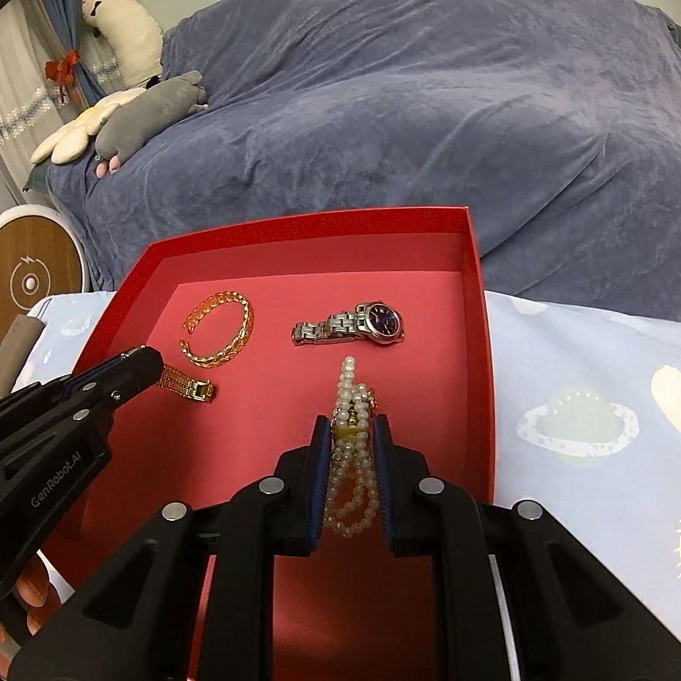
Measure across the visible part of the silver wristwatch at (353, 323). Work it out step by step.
Real size ≈ 6.1 cm
Endpoints: (296, 323), (402, 323)
Size in the image = 402 - 296 = 106 px
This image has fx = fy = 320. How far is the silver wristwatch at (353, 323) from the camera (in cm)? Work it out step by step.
Distance = focal length · real size / size in the image = 320 · 6.1 / 106 = 18.4 cm
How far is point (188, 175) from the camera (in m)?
0.60
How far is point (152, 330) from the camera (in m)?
0.23
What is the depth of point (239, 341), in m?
0.20
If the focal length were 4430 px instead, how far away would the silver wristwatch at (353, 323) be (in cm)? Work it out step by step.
Distance = focal length · real size / size in the image = 4430 · 6.1 / 106 = 254.9 cm
